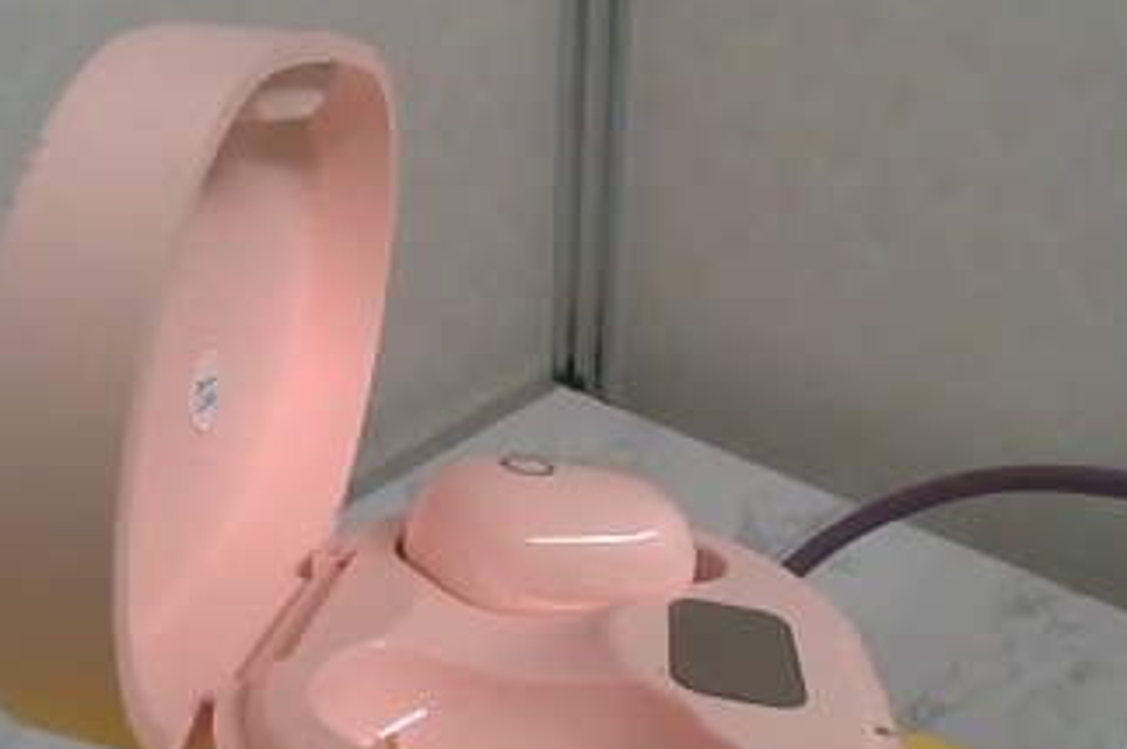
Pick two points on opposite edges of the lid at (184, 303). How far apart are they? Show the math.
Actual size ≈ 4.2 cm
Edge pixels: (88, 740), (245, 32)
Apparent size = √((245 − 88)² + (740 − 32)²) = 725 px
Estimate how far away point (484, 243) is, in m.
0.902
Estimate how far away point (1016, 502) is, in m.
0.837
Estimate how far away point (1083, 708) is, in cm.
67.2
